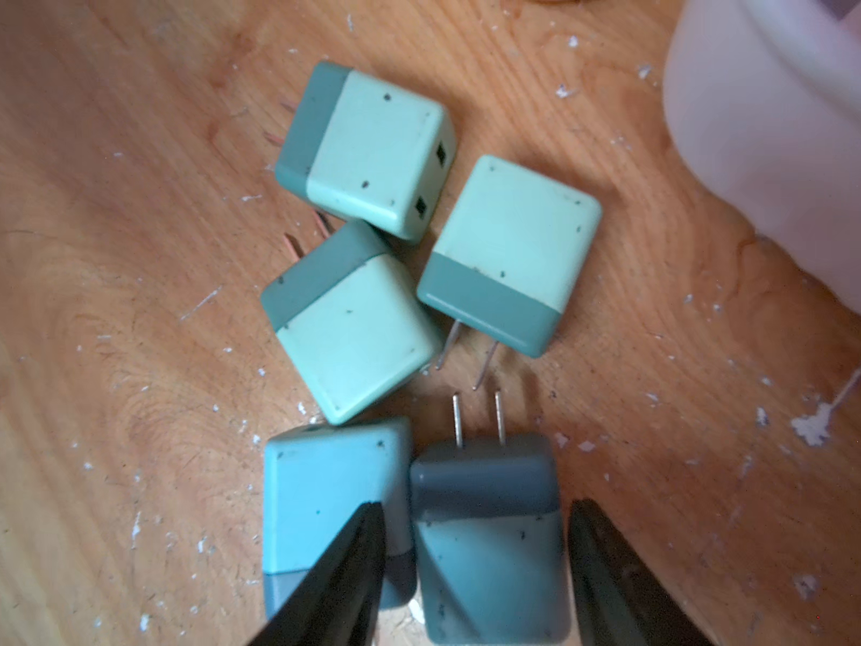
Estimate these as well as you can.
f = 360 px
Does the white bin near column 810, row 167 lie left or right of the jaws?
right
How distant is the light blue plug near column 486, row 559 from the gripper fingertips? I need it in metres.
0.008 m
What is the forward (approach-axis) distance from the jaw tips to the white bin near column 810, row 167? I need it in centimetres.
1.9 cm
